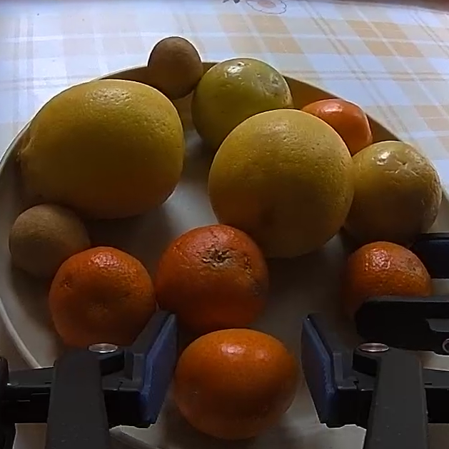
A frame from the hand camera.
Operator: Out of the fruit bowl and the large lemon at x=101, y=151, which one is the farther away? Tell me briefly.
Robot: Probably the fruit bowl.
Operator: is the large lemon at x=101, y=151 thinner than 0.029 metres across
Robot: no
